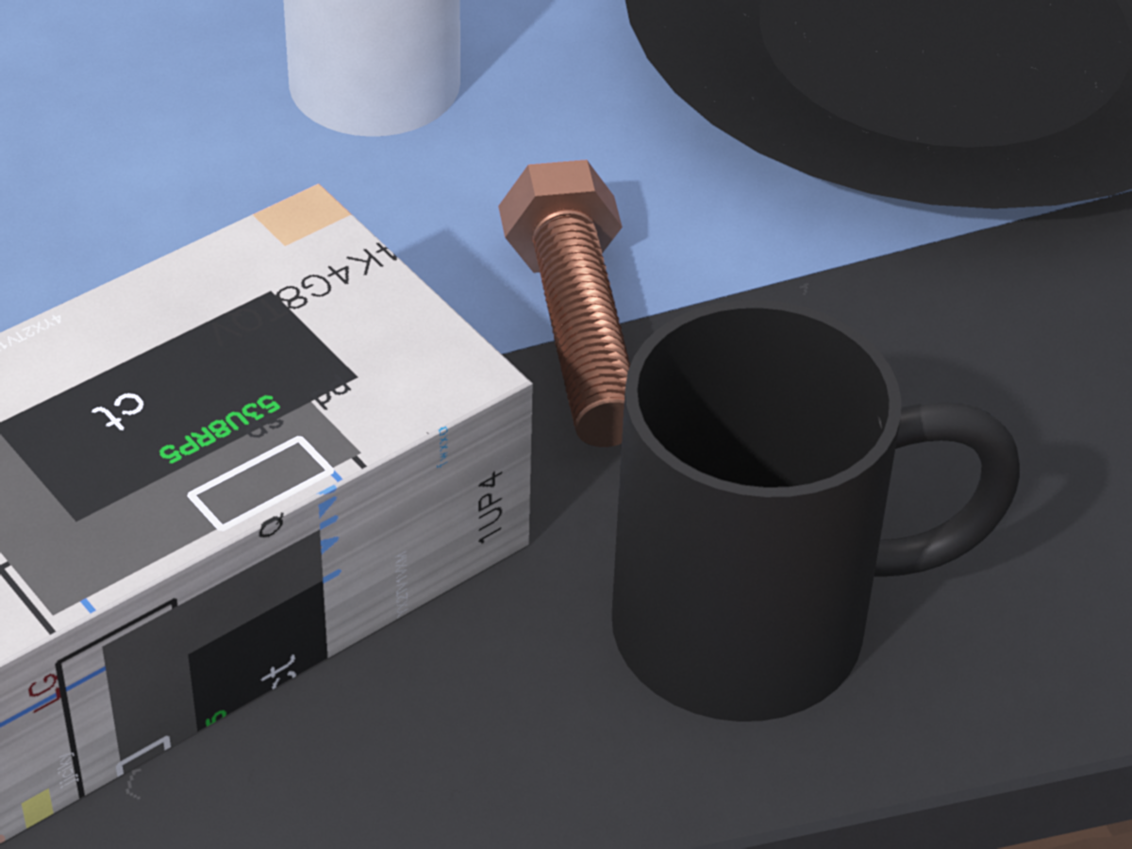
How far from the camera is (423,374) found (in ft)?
2.248

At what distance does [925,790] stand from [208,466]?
0.201 m

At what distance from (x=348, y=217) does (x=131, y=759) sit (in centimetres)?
16.1

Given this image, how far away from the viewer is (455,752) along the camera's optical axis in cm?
68.2

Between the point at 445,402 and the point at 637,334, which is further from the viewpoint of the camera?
the point at 637,334

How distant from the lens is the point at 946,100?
2.838 feet

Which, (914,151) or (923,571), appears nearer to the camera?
(923,571)

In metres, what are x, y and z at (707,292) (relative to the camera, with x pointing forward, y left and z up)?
(0.804, -0.043, 0.040)

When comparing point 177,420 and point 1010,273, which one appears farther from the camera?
point 1010,273

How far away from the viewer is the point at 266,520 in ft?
2.129

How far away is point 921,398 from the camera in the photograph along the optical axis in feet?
2.545

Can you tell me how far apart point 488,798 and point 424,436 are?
0.307 feet

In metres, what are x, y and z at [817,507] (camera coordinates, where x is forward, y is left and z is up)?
(0.635, -0.060, -0.020)

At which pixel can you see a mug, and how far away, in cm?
(772, 559), 64.5 cm

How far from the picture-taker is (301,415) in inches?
26.54

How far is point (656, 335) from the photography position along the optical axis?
66.6cm

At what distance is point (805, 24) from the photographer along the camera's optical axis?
89.2cm

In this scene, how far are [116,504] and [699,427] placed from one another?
15.6 centimetres
